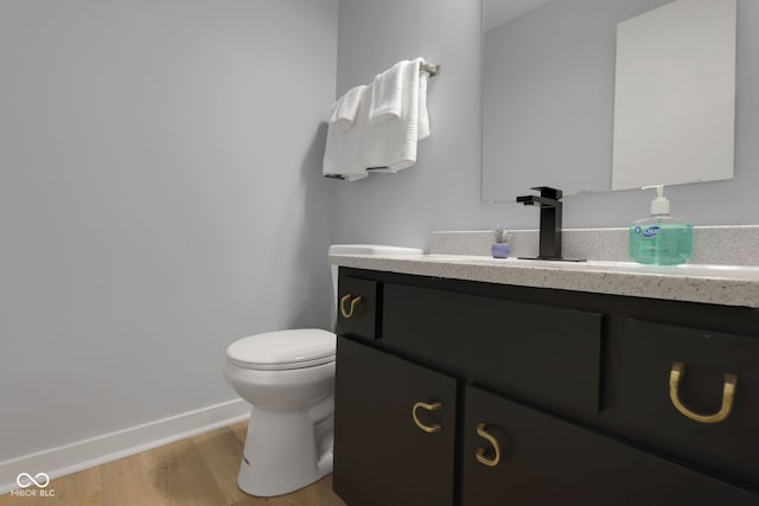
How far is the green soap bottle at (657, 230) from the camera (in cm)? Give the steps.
Edges: (660, 185), (660, 265)
Actual span ~ 16.9 cm
Span in pixels = 265 - 185 = 80 px
Focal length ~ 360 px
Distance = focal length * actual span / span in pixels = 360 * 16.9 / 80 = 76.0 cm
